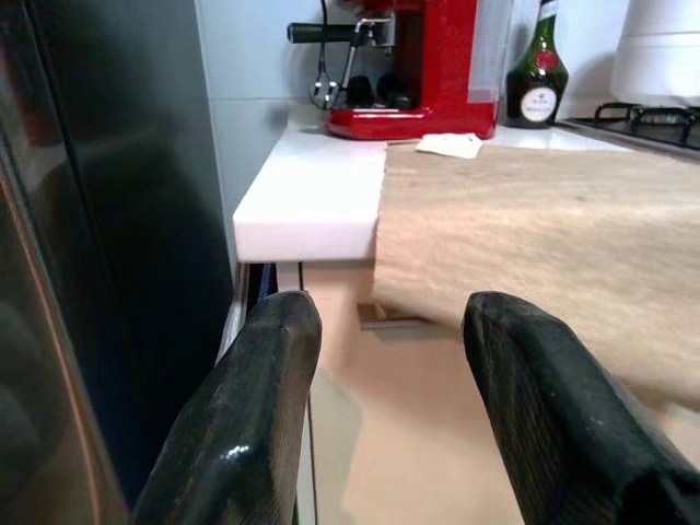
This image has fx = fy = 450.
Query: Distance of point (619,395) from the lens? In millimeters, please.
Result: 62 millimeters
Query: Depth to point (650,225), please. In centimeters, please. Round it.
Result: 31 centimeters
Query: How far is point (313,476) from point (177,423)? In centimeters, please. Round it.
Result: 42 centimeters
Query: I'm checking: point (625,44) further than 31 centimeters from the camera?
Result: Yep
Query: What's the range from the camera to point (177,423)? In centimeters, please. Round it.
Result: 6 centimeters
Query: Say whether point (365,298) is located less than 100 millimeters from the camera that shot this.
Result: Nope
